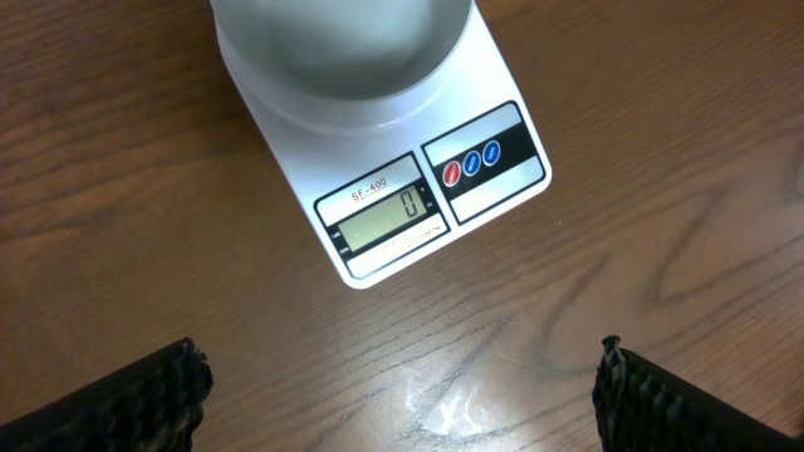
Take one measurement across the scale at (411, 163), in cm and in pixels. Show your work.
Physical size ≈ 15.0 cm
Edge pixels: (275, 157), (494, 44)
Apparent size = √((494 − 275)² + (157 − 44)²) = 246 px
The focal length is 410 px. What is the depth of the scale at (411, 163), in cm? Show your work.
Depth = focal length × physical size / apparent size = 410 × 15.0 / 246 = 25.0 cm
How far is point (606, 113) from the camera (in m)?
0.288
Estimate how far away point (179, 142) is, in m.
0.248
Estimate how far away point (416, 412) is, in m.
0.268
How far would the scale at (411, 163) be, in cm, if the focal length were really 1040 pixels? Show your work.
Depth = focal length × physical size / apparent size = 1040 × 15.0 / 246 = 63.4 cm
